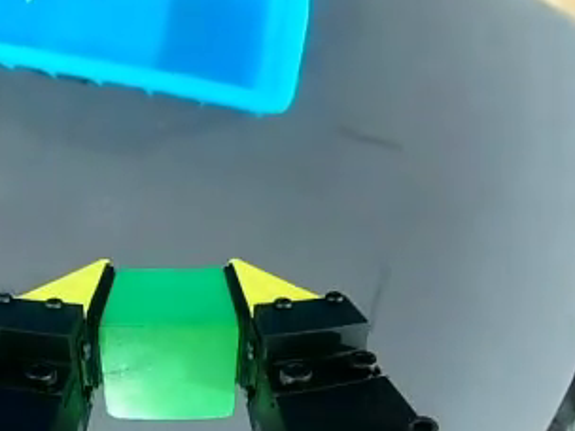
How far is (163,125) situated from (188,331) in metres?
0.19

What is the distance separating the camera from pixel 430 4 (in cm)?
28.3

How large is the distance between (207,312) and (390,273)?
0.23 meters

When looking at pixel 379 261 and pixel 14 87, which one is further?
pixel 379 261

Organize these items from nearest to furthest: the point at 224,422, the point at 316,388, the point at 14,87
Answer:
the point at 316,388 → the point at 14,87 → the point at 224,422

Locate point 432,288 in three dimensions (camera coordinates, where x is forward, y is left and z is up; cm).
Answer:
(31.3, -12.0, -6.4)

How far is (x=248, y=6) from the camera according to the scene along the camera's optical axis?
247 mm

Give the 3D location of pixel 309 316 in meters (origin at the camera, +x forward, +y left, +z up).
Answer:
(0.090, -0.006, -0.023)

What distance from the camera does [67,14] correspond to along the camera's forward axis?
21.7cm

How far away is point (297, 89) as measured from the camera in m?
0.27

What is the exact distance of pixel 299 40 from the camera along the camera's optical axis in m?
0.19

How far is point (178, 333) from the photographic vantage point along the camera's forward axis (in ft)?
0.29

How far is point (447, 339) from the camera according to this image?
32.6cm

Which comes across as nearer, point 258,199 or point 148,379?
point 148,379

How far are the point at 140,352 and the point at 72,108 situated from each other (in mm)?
208

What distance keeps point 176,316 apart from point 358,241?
8.38 inches

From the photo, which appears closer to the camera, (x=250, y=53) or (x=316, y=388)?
(x=316, y=388)

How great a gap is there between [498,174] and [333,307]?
0.29 m

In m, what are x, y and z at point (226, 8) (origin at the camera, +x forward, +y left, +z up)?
(0.243, 0.038, 0.139)

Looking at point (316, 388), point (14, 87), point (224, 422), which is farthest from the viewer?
point (224, 422)

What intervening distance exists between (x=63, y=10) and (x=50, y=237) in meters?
0.16

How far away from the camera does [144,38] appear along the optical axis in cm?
23.3

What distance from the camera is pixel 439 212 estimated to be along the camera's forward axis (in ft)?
1.00
